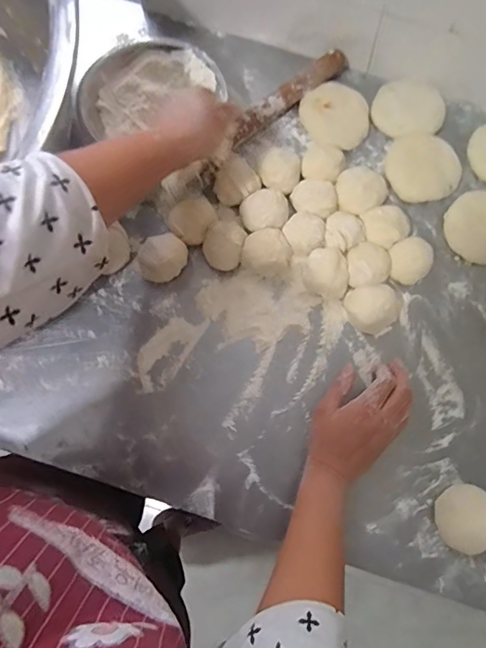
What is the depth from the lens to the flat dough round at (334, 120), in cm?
58.9
